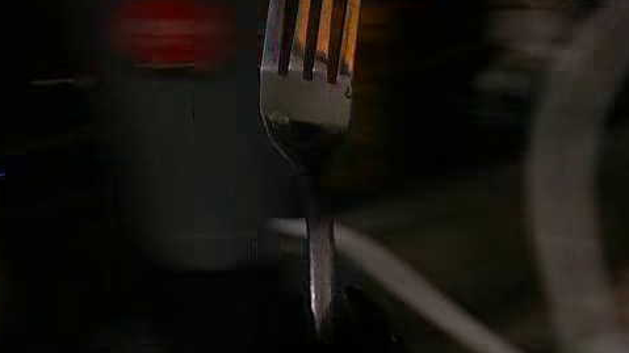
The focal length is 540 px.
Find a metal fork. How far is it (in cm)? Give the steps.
Location: (309, 51)
Edges: (264, 121), (345, 129)
Size in the image = √((345 − 264)² + (129 − 121)²) = 81 px
Actual size ≈ 1.8 cm
Distance from the camera = focal length × actual size / size in the image = 540 × 1.8 / 81 = 12.0 cm
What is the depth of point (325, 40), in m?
0.12
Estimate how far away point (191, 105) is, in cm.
29.0
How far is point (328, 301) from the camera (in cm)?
9.8
